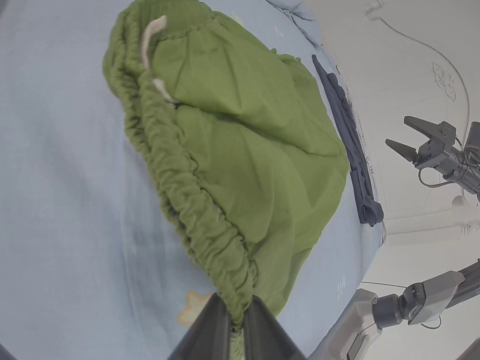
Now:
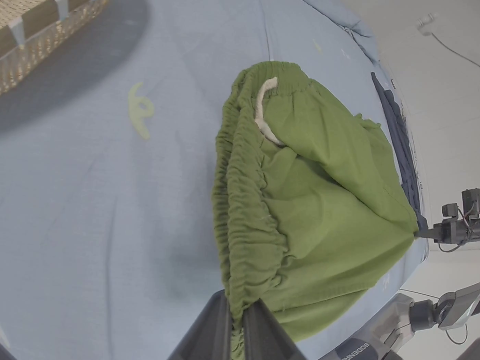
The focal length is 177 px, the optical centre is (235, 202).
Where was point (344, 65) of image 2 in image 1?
[275, 42]
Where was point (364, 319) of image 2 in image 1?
[318, 339]
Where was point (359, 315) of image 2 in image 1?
[309, 340]
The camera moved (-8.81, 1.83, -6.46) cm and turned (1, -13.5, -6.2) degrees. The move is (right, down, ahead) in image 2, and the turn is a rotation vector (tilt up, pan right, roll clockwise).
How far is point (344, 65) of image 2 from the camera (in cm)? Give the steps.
In image 1: (275, 42)
Lens distortion: too large to triangulate
Estimated depth: about 35.1 cm
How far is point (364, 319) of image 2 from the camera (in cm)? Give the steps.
In image 1: (318, 339)
Lens distortion: too large to triangulate
Estimated depth: about 24.9 cm
